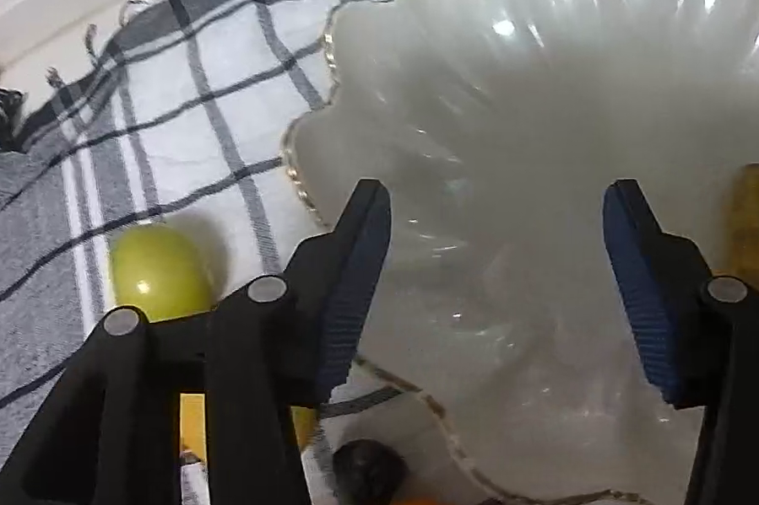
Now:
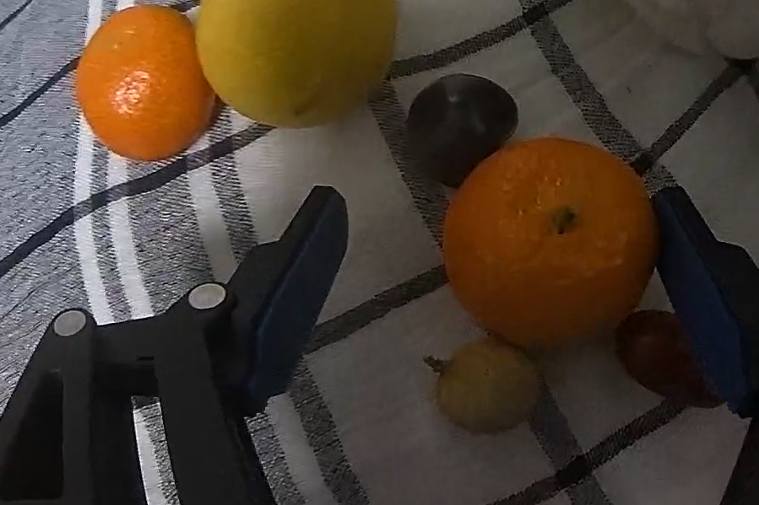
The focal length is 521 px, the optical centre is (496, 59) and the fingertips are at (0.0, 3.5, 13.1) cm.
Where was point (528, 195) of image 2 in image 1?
out of view
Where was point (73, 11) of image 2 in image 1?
[68, 299]
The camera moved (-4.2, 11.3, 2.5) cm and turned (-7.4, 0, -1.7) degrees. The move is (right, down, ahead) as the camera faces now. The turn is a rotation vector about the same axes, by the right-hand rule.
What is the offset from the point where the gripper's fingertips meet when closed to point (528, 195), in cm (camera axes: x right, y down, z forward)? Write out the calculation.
Same point in image 1: out of view, so can't triangulate
Estimated depth ≈ 9.8 cm
Right of the camera = (x - centre x) · depth / focal length = (528 - 496) · 9.8 / 521 = 0.6 cm
Down from the camera = (y - centre y) · depth / focal length = (195 - 59) · 9.8 / 521 = 2.6 cm
From the fingertips = (right, down, depth) - fingertips = (0.6, 2.6, 9.8) - (0.0, 3.5, 13.1) = (0.6, -0.9, -3.3) cm
Between the fingers? maybe
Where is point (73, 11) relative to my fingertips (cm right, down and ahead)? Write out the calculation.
Same point in image 1: (68, 299)
Lens distortion: too large to triangulate
Estimated depth ≈ 16.5 cm
Right of the camera ≈ -17.8 cm
Down from the camera ≈ -2.0 cm
From the fingertips = (right, down, depth) - fingertips = (-17.8, -2.0, 16.5) - (0.0, 3.5, 13.1) = (-17.8, -5.5, 3.4) cm
Between the fingers? no
